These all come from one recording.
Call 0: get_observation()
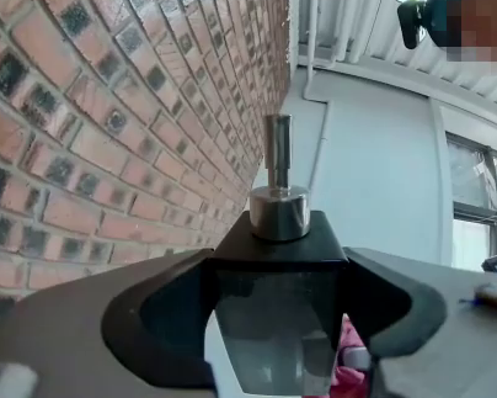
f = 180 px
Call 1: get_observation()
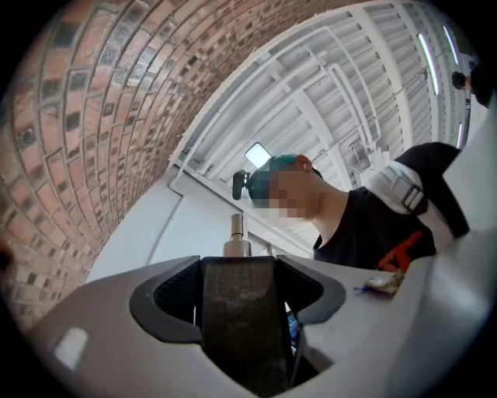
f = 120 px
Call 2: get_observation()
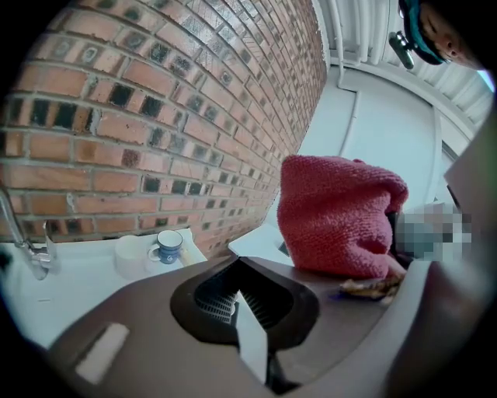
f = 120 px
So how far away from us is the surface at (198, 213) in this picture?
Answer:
0.458 m
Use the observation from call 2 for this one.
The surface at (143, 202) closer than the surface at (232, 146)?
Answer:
yes
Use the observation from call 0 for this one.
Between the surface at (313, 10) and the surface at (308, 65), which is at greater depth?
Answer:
the surface at (308, 65)
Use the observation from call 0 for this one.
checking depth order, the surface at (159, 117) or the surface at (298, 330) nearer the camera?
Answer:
the surface at (298, 330)
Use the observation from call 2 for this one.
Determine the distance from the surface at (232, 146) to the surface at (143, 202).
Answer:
0.359 m
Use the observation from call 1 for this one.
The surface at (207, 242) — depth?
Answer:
1.221 m
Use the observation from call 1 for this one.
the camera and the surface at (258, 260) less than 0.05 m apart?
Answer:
no
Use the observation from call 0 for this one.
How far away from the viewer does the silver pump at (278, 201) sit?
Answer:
0.098 m
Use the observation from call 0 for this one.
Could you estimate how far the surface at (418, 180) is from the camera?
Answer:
0.953 m
